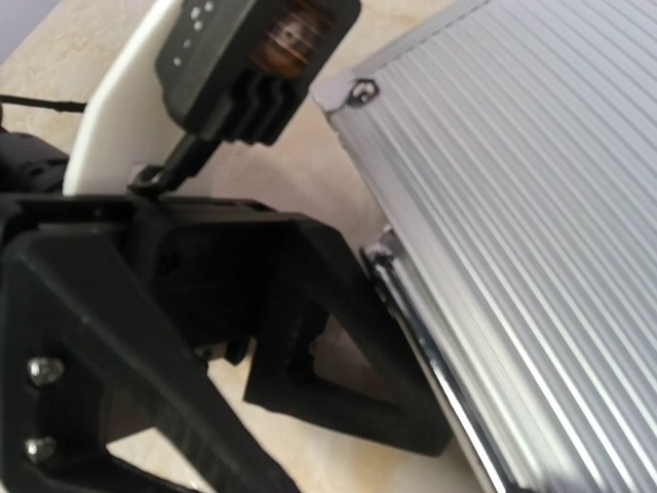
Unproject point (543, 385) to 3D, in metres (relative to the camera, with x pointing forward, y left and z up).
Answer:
(0.104, -0.047, -0.029)

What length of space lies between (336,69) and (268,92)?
5.61 inches

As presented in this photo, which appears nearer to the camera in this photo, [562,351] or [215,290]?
[562,351]

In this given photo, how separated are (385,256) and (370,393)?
0.217 feet

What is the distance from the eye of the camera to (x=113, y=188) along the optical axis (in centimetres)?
14.1

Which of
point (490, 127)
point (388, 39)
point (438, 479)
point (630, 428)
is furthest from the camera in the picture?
point (388, 39)

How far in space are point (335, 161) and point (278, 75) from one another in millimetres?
107

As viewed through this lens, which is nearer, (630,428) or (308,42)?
(630,428)

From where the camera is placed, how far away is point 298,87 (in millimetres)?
136

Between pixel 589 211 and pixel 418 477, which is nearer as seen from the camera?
pixel 589 211

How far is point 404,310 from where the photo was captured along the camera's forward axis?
0.432ft

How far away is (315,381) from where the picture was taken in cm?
17.5

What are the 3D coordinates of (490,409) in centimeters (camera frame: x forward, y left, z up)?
(10.9, -3.7, -3.6)

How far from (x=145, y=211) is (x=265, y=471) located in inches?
3.11

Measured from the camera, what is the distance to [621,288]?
0.106m

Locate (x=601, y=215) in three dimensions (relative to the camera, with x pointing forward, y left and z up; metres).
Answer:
(0.114, -0.065, 0.007)

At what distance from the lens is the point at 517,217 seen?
0.403ft

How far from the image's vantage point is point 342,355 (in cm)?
19.4

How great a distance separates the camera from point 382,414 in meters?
0.148

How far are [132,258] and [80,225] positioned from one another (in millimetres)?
16

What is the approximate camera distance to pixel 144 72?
128mm

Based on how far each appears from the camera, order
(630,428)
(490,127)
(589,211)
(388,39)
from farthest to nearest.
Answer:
(388,39)
(490,127)
(589,211)
(630,428)

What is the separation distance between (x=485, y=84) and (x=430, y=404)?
3.59 inches
